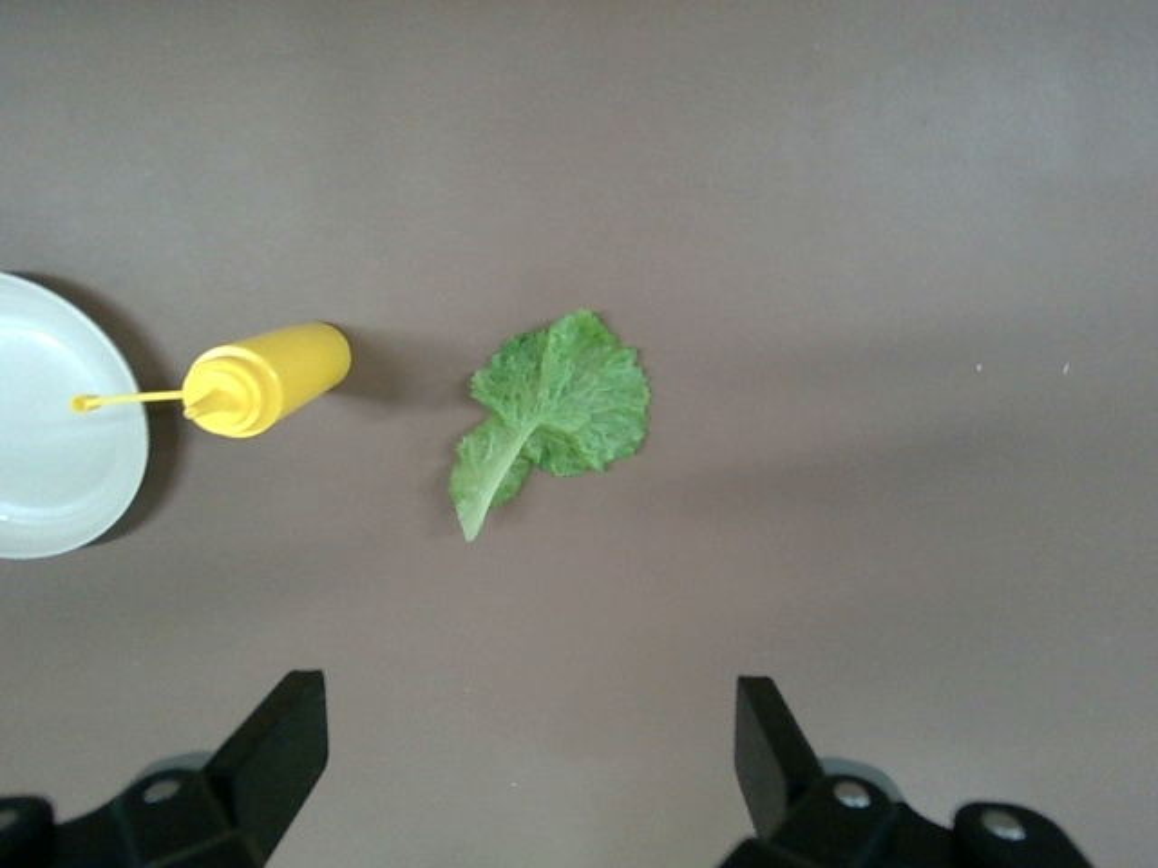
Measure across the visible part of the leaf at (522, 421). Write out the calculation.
True span ≈ 14.1 cm
Opposite edges: (458, 456), (637, 362)
Span in the image = √((637 − 458)² + (456 − 362)²) = 202 px
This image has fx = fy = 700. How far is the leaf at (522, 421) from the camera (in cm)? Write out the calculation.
Distance from the camera = focal length × true span ÷ span in the image = 700 × 14.1 ÷ 202 = 48.9 cm
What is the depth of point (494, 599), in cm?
53.9
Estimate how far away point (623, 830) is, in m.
0.596
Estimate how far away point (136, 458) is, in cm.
48.3
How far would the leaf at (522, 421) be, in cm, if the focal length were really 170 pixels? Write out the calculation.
Distance from the camera = focal length × true span ÷ span in the image = 170 × 14.1 ÷ 202 = 11.9 cm
